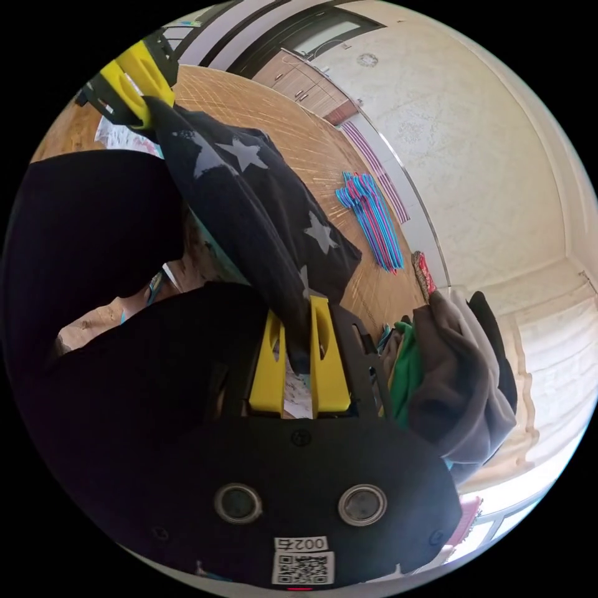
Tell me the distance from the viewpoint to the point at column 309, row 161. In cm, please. Approximately 42.7 centimetres
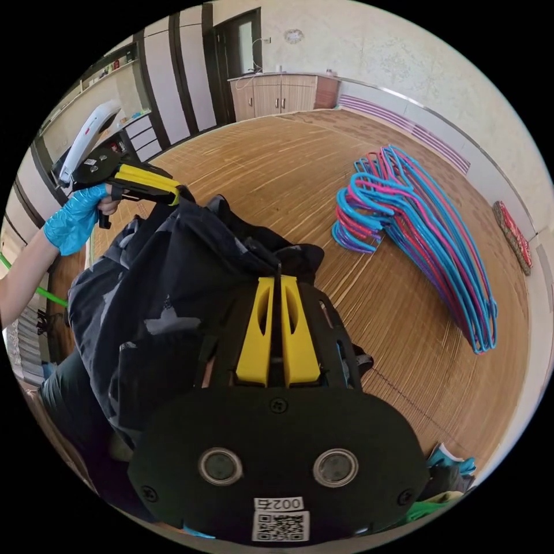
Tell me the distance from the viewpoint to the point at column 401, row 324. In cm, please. Approximately 18.6 centimetres
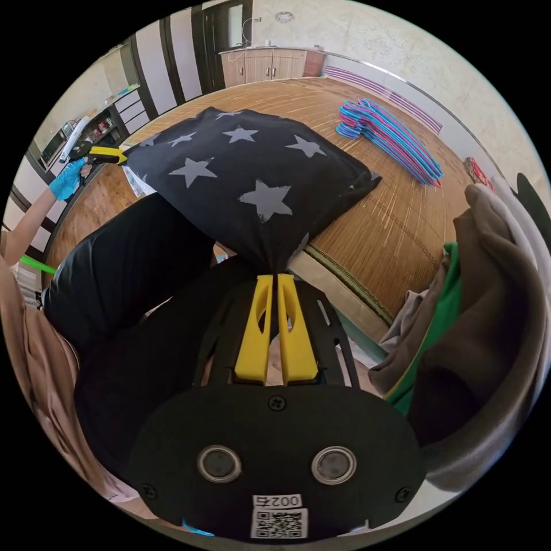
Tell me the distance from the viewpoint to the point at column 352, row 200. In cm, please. Approximately 24.5 centimetres
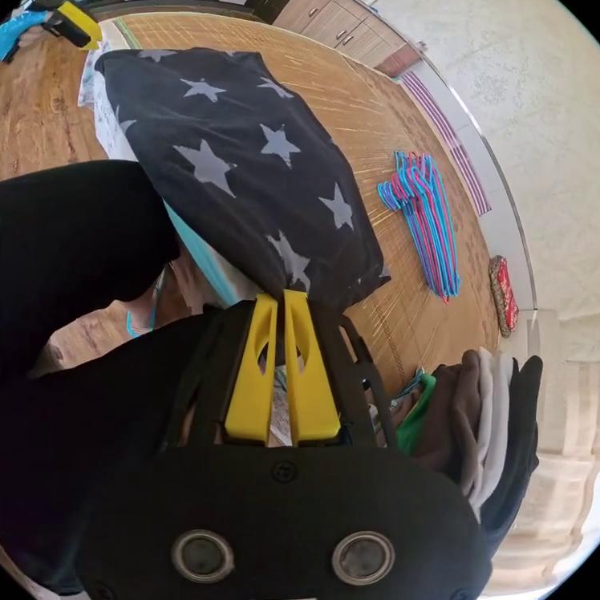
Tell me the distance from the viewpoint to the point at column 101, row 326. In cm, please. Approximately 51.8 centimetres
